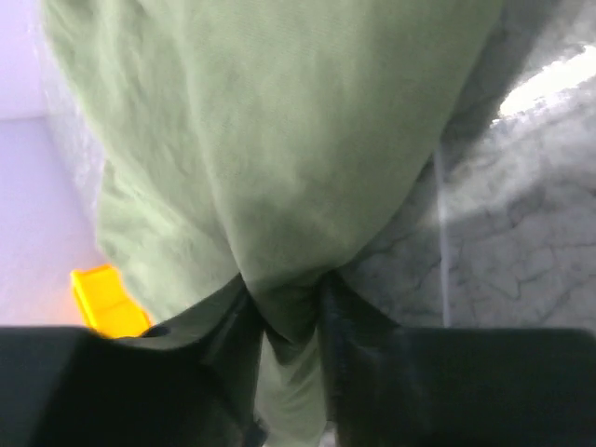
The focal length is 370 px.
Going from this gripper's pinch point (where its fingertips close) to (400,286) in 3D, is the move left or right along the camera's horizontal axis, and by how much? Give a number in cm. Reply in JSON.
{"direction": "right", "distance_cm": 3.7}

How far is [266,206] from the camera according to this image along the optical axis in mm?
107

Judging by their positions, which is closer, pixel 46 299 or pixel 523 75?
pixel 523 75

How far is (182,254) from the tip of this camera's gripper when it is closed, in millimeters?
84

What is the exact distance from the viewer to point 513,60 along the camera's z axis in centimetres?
7.7

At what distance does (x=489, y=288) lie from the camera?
9.8 centimetres

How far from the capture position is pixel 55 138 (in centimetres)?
64.9

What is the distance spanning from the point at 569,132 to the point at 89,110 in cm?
20.6

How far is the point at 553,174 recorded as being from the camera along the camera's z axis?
0.08 meters

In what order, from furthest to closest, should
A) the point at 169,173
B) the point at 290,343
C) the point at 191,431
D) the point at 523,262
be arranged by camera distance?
the point at 169,173
the point at 290,343
the point at 523,262
the point at 191,431

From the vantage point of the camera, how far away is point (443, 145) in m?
0.10

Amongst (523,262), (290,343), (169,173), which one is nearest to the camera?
(523,262)

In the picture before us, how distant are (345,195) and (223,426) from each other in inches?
2.45

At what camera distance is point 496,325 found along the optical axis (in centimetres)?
10.0

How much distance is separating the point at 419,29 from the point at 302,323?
0.318 feet

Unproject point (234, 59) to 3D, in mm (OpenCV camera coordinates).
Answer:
(-20, -46, 103)

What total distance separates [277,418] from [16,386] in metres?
0.15

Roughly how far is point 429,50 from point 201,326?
0.254 feet

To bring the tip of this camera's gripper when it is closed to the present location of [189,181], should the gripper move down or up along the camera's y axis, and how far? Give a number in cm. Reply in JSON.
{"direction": "up", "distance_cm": 3.7}

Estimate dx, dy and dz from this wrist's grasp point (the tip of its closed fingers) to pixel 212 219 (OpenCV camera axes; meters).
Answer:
(-0.038, -0.019, 0.020)

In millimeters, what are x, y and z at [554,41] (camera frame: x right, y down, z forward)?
(49, -35, 71)

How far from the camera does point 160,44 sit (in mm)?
145

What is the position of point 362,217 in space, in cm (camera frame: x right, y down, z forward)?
(1.7, -0.1, 10.6)

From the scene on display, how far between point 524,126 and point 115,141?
0.590 feet

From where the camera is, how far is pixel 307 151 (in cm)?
9.6

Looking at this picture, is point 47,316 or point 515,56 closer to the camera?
point 515,56
